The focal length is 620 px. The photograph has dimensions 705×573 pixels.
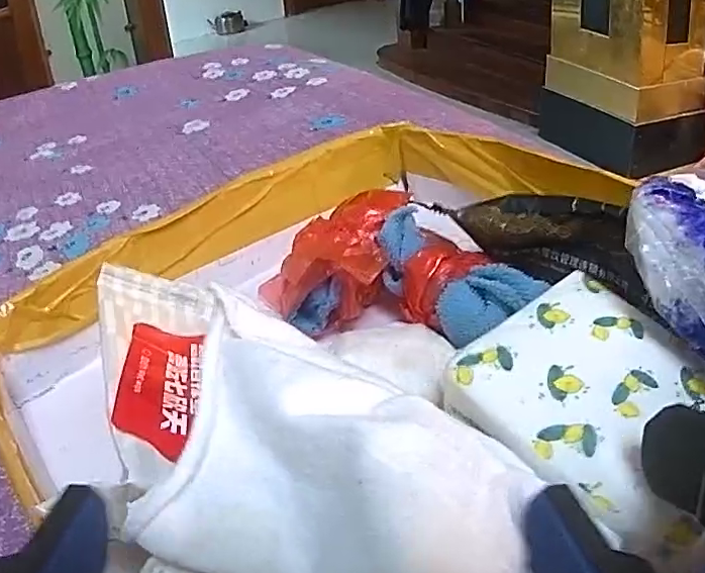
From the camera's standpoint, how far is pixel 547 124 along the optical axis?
7.340ft

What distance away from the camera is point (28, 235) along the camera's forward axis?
34.2 centimetres

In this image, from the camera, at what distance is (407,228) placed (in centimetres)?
22.4

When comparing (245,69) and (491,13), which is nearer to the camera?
(245,69)

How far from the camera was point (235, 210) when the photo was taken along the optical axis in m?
0.27

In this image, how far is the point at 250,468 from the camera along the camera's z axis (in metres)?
0.12

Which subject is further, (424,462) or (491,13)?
(491,13)

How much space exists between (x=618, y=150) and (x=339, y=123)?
185.1 cm

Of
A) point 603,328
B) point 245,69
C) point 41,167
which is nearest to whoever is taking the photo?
point 603,328

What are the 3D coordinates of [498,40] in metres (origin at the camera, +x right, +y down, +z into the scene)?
(0.711, -1.187, 2.786)

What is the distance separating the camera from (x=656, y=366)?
5.29 inches

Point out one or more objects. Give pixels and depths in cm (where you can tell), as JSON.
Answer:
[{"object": "blue cloth", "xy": [496, 304]}, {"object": "yellow-rimmed box", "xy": [217, 209], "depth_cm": 25.9}, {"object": "white cloth", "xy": [350, 512], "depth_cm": 10.8}]

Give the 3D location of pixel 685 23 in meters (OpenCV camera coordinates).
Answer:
(1.166, -0.926, 1.808)

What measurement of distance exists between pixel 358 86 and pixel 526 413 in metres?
0.41

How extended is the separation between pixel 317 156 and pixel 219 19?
4.55 meters

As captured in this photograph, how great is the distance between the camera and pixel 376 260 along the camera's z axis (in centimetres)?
21.9

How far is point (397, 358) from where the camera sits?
0.17 metres

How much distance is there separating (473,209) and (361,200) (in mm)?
44
